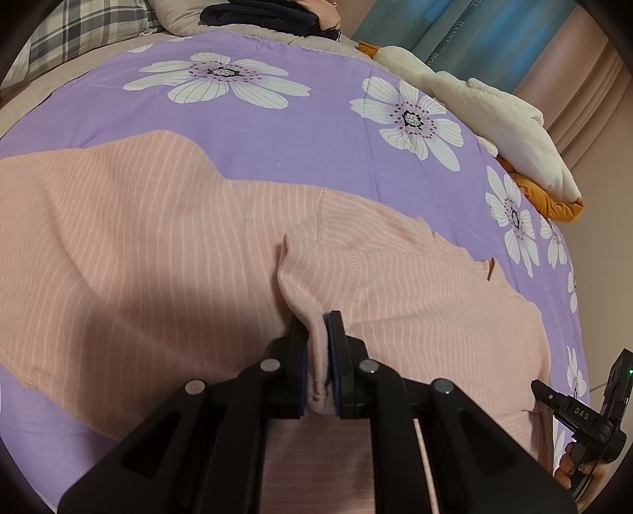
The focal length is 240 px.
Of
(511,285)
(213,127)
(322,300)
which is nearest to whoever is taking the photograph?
(322,300)

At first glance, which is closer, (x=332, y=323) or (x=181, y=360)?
(x=181, y=360)

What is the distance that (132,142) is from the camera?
88 millimetres

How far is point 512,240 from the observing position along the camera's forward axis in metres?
0.34

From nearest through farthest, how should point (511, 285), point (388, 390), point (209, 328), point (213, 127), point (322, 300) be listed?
point (388, 390) → point (209, 328) → point (322, 300) → point (213, 127) → point (511, 285)

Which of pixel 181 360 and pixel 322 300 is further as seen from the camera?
pixel 322 300

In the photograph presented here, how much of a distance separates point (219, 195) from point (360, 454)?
14.5 cm

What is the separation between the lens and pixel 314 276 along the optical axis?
0.384ft

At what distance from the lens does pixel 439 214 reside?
0.24m

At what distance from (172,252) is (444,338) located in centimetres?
15.7

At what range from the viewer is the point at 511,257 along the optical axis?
0.30m

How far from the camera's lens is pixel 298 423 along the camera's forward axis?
8.2 centimetres

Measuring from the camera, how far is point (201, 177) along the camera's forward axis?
0.11 meters

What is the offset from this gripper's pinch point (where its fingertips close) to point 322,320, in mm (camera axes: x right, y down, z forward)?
(2, -8, -27)

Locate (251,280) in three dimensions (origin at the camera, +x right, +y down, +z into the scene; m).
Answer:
(-0.029, 0.010, 0.103)

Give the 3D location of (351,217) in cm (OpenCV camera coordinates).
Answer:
(2.3, -2.8, 16.0)

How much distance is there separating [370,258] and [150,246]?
11.7 cm

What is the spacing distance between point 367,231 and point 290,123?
0.15m

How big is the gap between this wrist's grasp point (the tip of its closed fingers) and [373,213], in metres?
0.09

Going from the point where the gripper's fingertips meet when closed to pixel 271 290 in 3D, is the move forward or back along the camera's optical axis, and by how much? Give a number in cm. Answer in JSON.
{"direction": "back", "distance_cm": 2.3}

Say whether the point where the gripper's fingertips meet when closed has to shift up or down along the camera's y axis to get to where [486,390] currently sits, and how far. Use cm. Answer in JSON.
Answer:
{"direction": "down", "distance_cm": 6.4}

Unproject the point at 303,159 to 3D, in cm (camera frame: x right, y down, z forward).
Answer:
(-1.1, -8.1, 18.8)

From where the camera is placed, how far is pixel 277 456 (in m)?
0.07

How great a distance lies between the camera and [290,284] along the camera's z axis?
0.364 feet

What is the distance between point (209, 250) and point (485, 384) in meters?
0.20

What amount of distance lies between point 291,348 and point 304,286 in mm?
33

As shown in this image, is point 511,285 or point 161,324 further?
point 511,285
